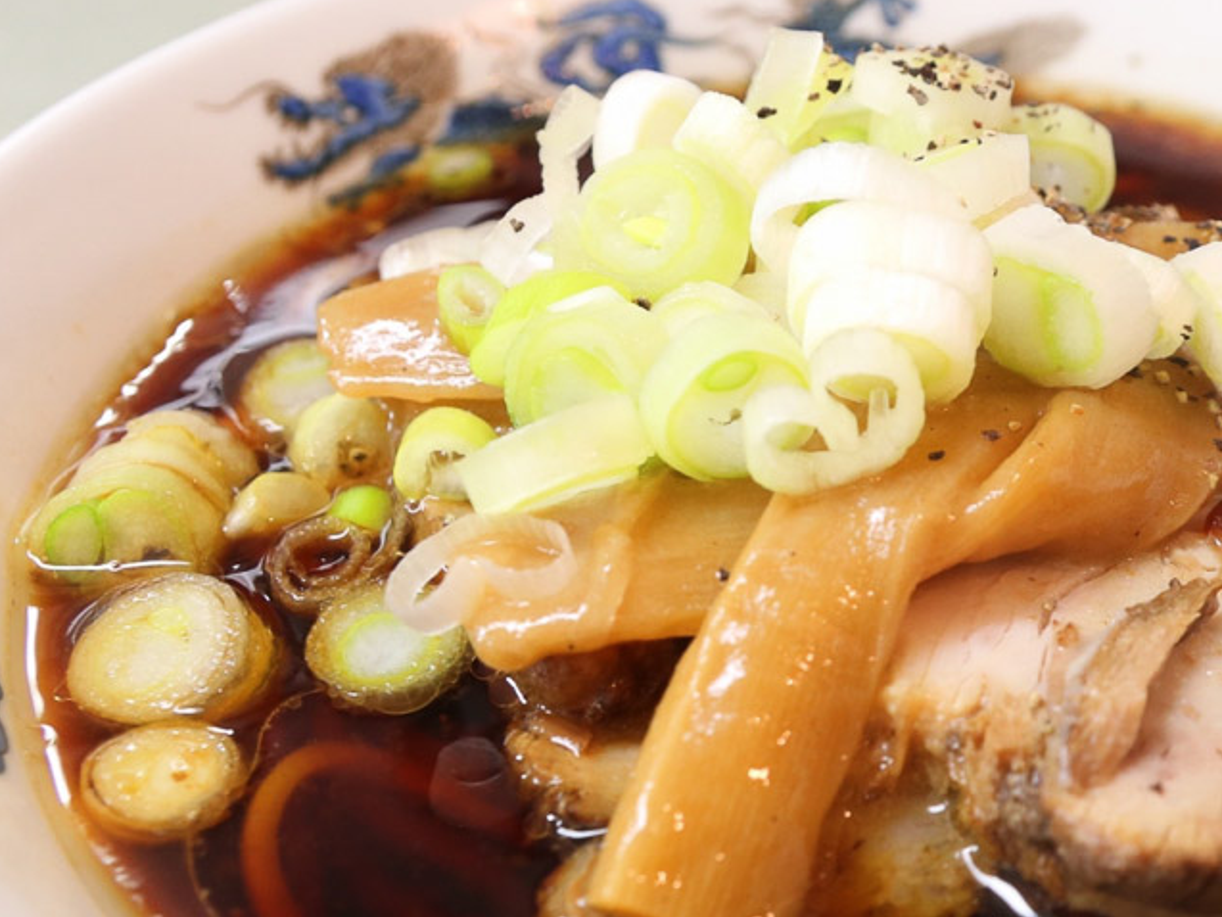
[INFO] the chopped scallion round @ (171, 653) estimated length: 2.0 cm
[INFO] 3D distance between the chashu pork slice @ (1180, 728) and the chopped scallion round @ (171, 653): 9.5 cm
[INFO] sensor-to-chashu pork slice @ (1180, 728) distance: 18.0 cm
